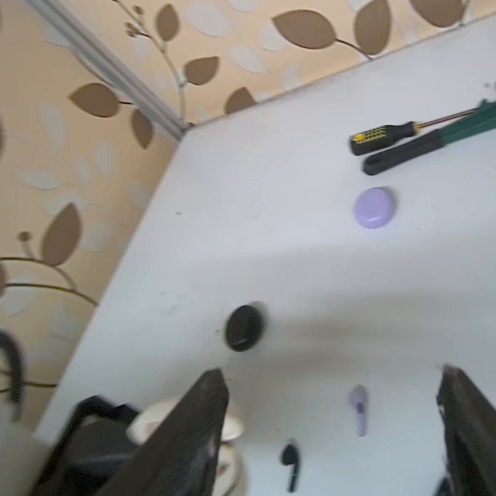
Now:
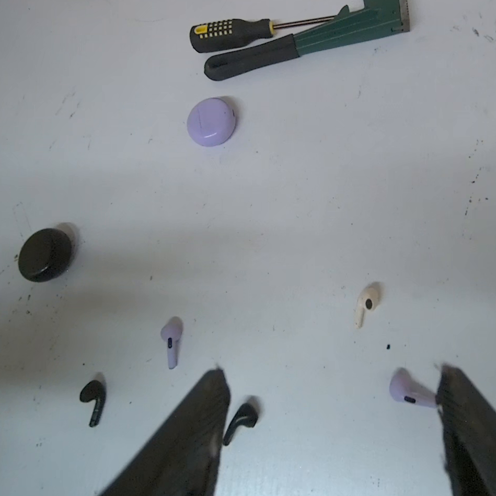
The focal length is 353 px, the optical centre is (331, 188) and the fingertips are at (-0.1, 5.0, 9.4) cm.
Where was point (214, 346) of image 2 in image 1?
[402, 415]
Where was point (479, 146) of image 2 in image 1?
out of view
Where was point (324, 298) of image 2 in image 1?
out of view
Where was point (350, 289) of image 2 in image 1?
out of view
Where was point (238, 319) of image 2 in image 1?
[422, 387]
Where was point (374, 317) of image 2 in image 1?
out of view
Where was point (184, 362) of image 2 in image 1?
[373, 432]
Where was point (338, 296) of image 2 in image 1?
out of view
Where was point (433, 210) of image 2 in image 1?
out of view
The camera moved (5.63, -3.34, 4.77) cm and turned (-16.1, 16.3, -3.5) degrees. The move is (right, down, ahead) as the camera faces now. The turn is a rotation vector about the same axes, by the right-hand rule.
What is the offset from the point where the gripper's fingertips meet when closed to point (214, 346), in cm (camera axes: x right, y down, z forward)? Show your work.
Same point in image 1: (402, 415)
Lens distortion: small
Corrected for the turn = (402, 415) rotated by (16.1, -16.3, 3.5) degrees = (288, 292)
Shift in x = 288 − 214 = 74 px
Pixels from centre = 288 − 331 = -43 px
Depth = (focal length × move right − pixels from centre × move ahead) / shift = (353 × 5.63 − (-43) × 4.77) / 74 = (1987.39 − (-205.11)) / 74 = 2192.5 / 74 = 29.6 cm
Right of the camera ≈ -9.9 cm
Down from the camera ≈ 12.6 cm
From the fingertips = (right, down, depth) − fingertips = (-9.9, 12.6, 29.6) − (-0.1, 5.0, 9.4) = (-9.8, 7.6, 20.2) cm
Would the fingertips close on that exact spot? no
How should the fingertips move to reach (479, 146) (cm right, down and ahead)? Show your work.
Same point in image 1: out of view, so can't triangulate
Depth by eye ≈ 30.0 cm
Right of the camera ≈ 12.5 cm
Down from the camera ≈ -3.3 cm
From the fingertips = (right, down, depth) − fingertips = (12.5, -3.3, 30.0) − (-0.1, 5.0, 9.4) = (12.6, -8.3, 20.6) cm
Would the fingertips close on that exact spot? no
